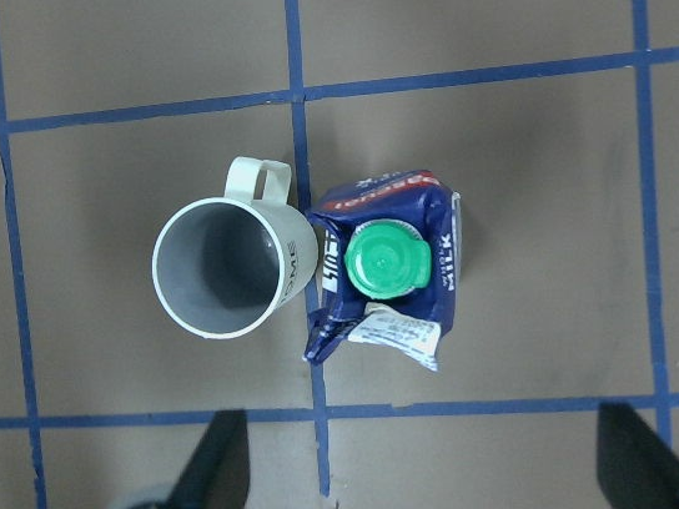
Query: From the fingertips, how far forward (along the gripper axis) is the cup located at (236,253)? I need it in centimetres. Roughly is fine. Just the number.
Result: 27
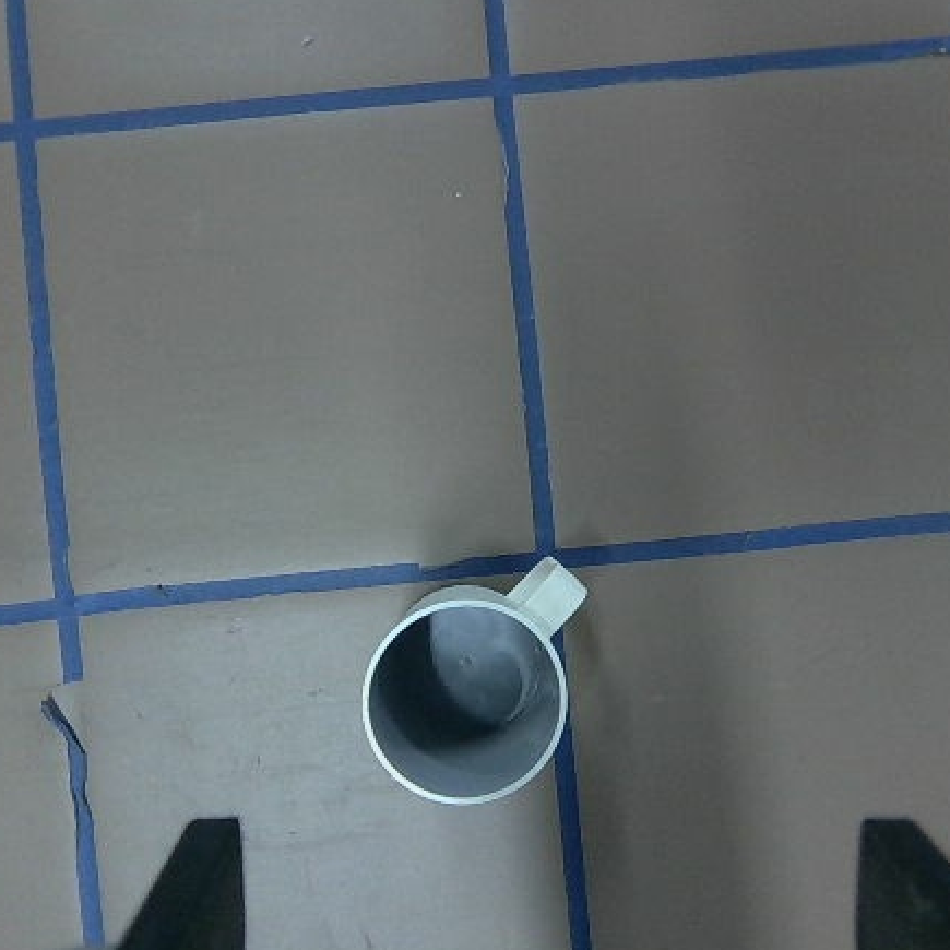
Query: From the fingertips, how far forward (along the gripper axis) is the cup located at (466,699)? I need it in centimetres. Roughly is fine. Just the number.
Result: 33
